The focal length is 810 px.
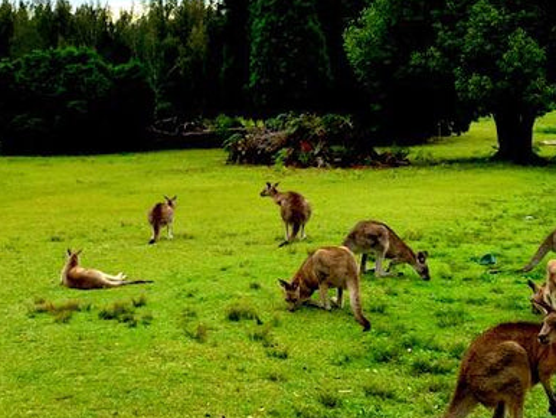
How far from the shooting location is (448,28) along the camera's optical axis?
26.9 meters

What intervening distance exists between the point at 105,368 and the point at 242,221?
954 cm

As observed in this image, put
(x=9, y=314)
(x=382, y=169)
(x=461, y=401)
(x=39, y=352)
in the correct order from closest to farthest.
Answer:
(x=461, y=401) < (x=39, y=352) < (x=9, y=314) < (x=382, y=169)

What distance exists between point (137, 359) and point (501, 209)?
39.1 ft

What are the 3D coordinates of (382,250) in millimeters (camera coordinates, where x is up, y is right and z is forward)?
(-563, 1385, 11389)

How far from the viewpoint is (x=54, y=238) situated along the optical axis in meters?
15.0

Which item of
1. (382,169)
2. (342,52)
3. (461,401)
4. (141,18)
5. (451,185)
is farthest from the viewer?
(141,18)

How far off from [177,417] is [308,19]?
2849cm

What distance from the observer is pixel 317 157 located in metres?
29.4

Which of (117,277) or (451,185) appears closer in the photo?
(117,277)

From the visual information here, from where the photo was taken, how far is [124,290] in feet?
35.6

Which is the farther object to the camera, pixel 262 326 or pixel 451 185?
pixel 451 185

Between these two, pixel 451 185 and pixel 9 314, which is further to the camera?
pixel 451 185

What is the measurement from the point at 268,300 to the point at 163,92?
3972cm

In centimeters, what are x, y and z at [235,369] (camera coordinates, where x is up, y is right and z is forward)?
(-150, -41, 759)

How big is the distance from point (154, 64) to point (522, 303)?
141 feet

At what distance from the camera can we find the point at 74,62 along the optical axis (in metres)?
38.1

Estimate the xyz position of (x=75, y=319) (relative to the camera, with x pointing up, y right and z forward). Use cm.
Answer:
(-131, -241, 940)

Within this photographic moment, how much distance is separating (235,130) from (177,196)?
1459 cm

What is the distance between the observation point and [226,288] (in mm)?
10740

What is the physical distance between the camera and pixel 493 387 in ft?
18.9

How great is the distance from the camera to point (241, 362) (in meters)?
7.81

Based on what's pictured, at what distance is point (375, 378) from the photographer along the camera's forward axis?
24.5ft
